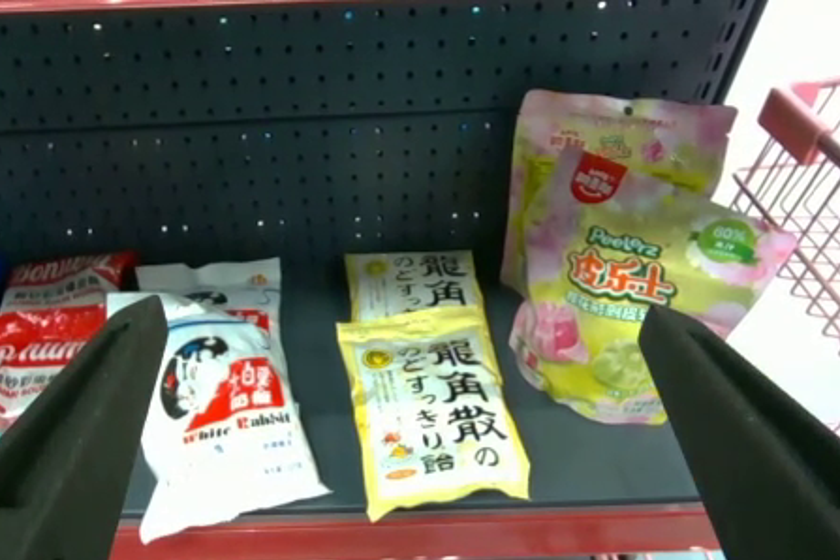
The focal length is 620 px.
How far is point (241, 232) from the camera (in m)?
0.528
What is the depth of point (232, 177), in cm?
49.0
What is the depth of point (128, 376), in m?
0.104
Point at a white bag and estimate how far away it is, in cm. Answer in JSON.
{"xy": [222, 406], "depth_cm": 40.7}
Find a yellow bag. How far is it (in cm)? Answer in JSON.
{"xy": [440, 406], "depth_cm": 43.4}
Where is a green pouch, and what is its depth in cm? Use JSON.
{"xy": [617, 282], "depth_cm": 39.0}
